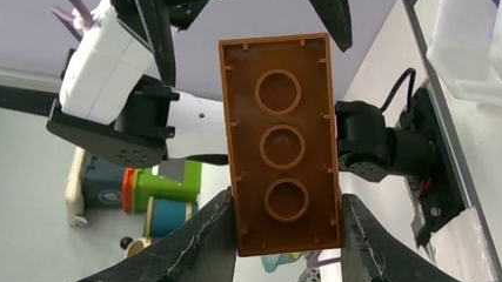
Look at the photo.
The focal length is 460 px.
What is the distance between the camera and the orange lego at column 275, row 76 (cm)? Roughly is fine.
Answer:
About 12 centimetres
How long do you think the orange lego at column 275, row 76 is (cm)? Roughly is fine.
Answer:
About 6 centimetres
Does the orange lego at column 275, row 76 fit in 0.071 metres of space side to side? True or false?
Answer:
True
